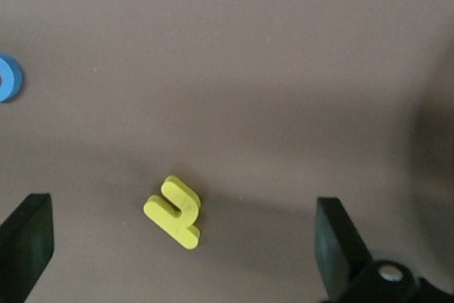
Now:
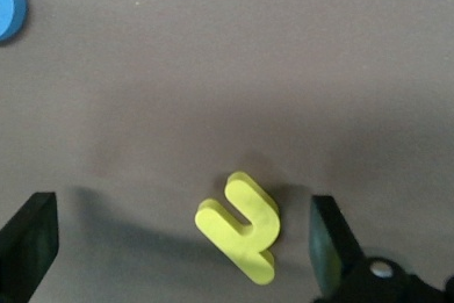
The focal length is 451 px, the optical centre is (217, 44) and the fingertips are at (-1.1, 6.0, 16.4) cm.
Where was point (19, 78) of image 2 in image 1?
[20, 123]
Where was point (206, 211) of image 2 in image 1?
[150, 203]
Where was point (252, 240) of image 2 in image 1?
[181, 220]
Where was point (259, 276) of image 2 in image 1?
[188, 244]
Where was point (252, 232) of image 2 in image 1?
[181, 215]
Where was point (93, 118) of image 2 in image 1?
[70, 147]
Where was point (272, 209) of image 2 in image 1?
[192, 199]
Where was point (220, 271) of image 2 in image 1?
[163, 242]
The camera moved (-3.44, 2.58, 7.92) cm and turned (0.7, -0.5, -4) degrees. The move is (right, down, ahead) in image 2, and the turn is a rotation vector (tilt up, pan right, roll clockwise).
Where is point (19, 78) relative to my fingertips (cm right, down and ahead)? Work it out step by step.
Match in image 1: (20, 123)
Lens distortion: small
Corrected for the turn = (20, 123) rotated by (-0.7, 0.5, 4) degrees = (19, 115)
Shift in y = 115 − 78 = 37 px
Pixels from centre = 115 − 44 = 71 px
Depth = (focal length × move down − pixels from centre × move ahead) / shift = (451 × 2.58 − 71 × 7.92) / 37 = (1163.58 − 562.32) / 37 = 601.26 / 37 = 16.3 cm
Right of the camera = (x − centre x) × depth / focal length = (19 − 217) × 16.3 / 451 = -7.2 cm
Down from the camera = (y − centre y) × depth / focal length = (78 − 44) × 16.3 / 451 = 1.2 cm
Offset = (right, down, depth) − fingertips = (-7.2, 1.2, 16.3) − (-1.1, 6.0, 16.4) = (-6.1, -4.8, -0.1) cm
Between the fingers? no
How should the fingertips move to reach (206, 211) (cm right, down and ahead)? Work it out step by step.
Match in image 1: (150, 203)
Lens distortion: small
Corrected for the turn = (150, 203) rotated by (-0.7, 0.5, 4) degrees = (143, 204)
Shift in x = 143 − 206 = -63 px
Pixels from centre = 143 − 217 = -74 px
Depth = (focal length × move right − pixels from centre × move ahead) / shift = (451 × (-3.44) − (-74) × 7.92) / (-63) = (-1551.44 − (-586.08)) / (-63) = -965.36 / (-63) = 15.3 cm
Right of the camera = (x − centre x) × depth / focal length = (206 − 217) × 15.3 / 451 = -0.4 cm
Down from the camera = (y − centre y) × depth / focal length = (211 − 44) × 15.3 / 451 = 5.7 cm
Offset = (right, down, depth) − fingertips = (-0.4, 5.7, 15.3) − (-1.1, 6.0, 16.4) = (0.7, -0.3, -1.1) cm
Between the fingers? yes
